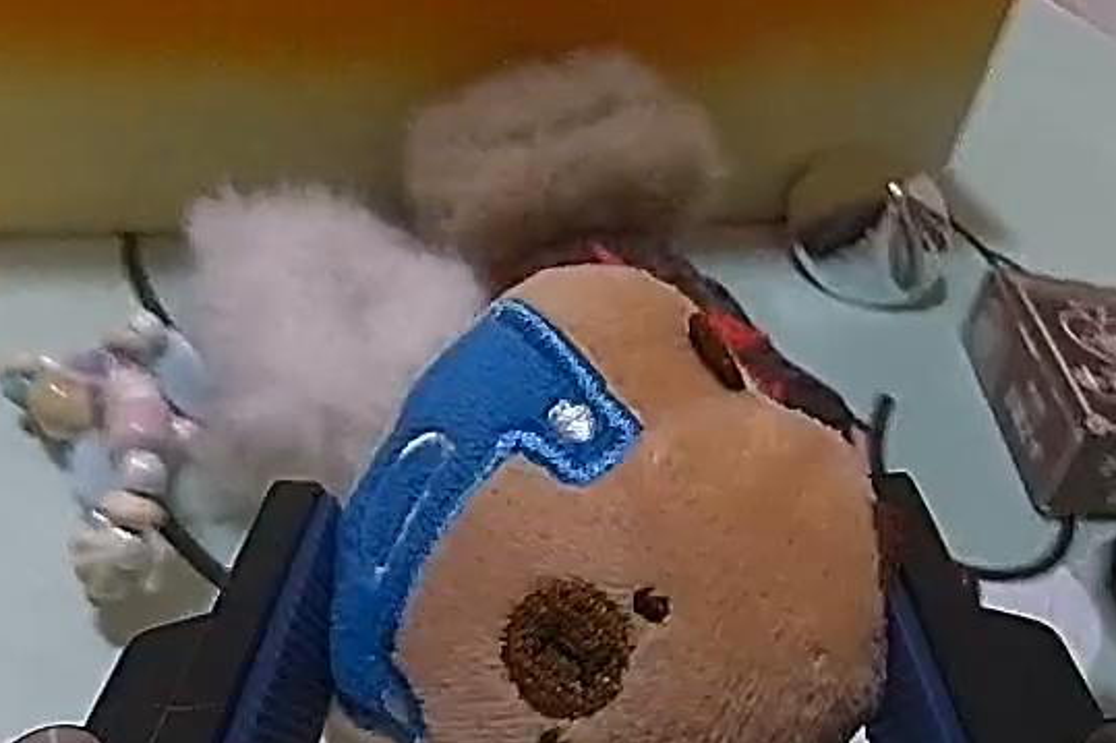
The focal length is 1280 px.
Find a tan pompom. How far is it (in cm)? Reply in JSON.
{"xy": [572, 123], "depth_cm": 22.2}
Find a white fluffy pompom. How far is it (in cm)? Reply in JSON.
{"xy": [282, 309], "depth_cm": 17.7}
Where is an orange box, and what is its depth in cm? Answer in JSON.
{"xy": [427, 40], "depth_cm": 22.4}
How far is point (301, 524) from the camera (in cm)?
10.5
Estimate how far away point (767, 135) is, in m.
0.270
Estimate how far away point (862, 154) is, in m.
0.286
